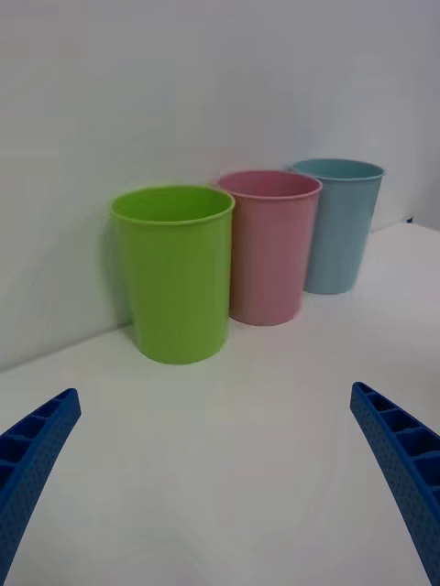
depth check: the light blue bin at column 342, row 224 beyond the pink bin at column 268, row 244?

yes

Tell me which of point column 246, row 513 and point column 229, row 59 sits nearer to the lens.

point column 246, row 513

How far does point column 354, row 309 lie from the point of view of this shot in inches? Number only.

25.8

Estimate the true distance between the light blue bin at column 342, row 224 and the pink bin at column 268, row 244. In inches, please. Number only.

6.7

How far from the camera would you say point column 324, row 491 is in inches? Number only.

14.4

How far is point column 354, row 309 located from point column 324, row 491 in inches? Number only.

14.4

At what distance from the camera does point column 142, row 561 appear in inches? Number only.

12.5

Tell me the distance from the camera to point column 293, row 571. In inches, please. Number only.

12.0

